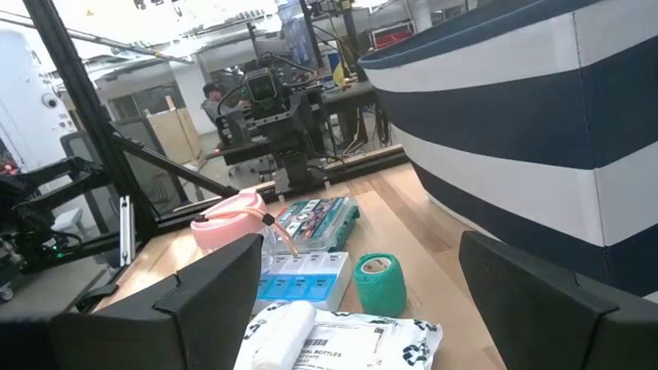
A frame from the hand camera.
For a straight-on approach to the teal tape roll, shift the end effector 39 millimetres right and 150 millimetres down.
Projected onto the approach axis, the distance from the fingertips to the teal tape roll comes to 201 millimetres.
